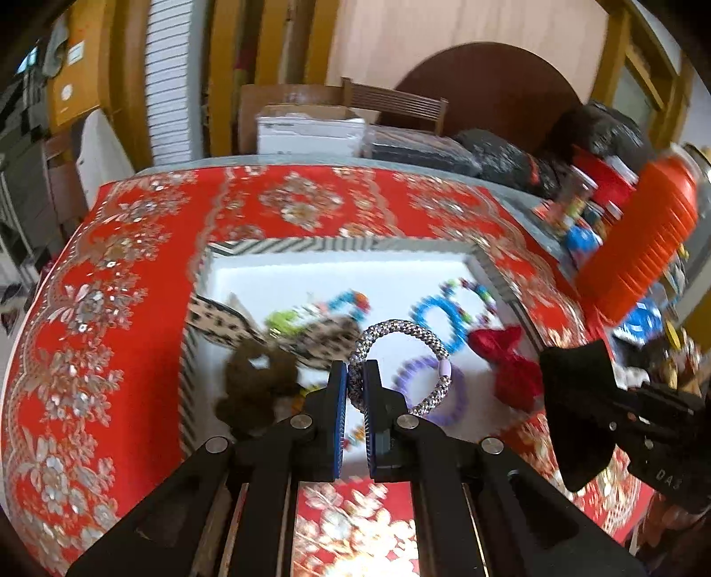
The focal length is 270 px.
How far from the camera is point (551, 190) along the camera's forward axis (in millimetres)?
787

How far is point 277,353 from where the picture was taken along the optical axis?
0.667ft

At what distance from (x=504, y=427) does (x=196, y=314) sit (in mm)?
282

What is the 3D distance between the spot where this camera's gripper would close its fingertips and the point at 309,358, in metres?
0.10

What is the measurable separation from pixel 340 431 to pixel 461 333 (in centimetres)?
22.4

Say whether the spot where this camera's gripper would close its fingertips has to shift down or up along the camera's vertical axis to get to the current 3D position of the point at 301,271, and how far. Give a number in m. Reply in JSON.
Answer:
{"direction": "up", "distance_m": 0.064}

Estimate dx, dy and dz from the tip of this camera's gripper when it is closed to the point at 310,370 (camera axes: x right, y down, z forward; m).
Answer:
(-0.038, 0.026, 0.089)

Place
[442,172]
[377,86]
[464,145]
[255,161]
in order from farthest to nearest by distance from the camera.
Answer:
[377,86] > [464,145] > [442,172] > [255,161]

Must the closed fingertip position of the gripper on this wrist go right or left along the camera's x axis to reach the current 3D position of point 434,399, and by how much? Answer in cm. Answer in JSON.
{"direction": "right", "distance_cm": 4.1}

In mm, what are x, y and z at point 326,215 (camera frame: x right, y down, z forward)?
(-42, -118, 379)

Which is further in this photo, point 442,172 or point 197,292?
point 442,172

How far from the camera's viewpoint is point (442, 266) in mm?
337

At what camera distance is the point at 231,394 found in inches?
6.57

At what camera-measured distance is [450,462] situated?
2.38 inches

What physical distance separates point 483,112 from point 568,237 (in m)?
0.78

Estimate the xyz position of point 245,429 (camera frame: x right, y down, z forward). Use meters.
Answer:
(-0.075, 0.089, 0.159)

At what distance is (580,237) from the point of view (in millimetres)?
463

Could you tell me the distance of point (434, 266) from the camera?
0.33 m

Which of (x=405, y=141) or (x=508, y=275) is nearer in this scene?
(x=508, y=275)

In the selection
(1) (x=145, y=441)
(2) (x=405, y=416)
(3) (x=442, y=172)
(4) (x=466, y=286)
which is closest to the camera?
(2) (x=405, y=416)

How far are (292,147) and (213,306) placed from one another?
1.739 feet

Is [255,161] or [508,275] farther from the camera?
[255,161]

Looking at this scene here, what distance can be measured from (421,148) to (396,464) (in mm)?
713

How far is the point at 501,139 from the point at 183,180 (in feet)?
3.10

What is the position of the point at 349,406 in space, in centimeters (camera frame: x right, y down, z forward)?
(-0.5, 8.6, 20.5)

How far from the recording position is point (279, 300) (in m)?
0.26

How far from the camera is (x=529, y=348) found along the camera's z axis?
0.830 feet
